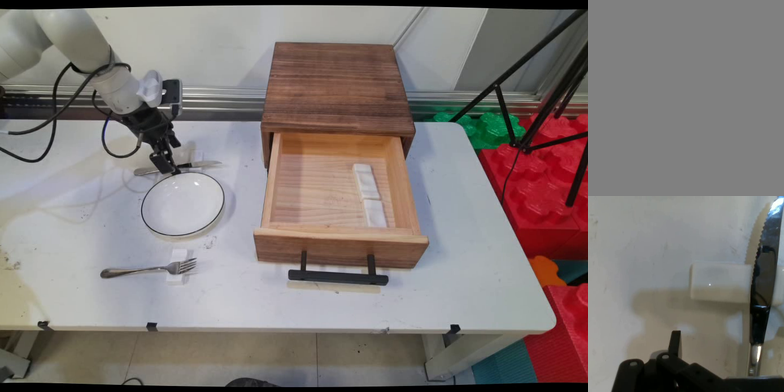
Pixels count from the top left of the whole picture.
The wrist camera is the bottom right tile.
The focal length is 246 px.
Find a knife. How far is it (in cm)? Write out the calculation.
Location: (762, 289)
Edges: (752, 284), (773, 287)
Apparent span = sqrt((773 - 752)**2 + (287 - 284)**2) = 21 px
True span ~ 1.7 cm
Distance from the camera = focal length * true span / apparent span = 246 * 1.7 / 21 = 19.9 cm
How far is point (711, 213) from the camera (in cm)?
21.4
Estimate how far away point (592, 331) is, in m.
0.24
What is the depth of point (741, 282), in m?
0.20
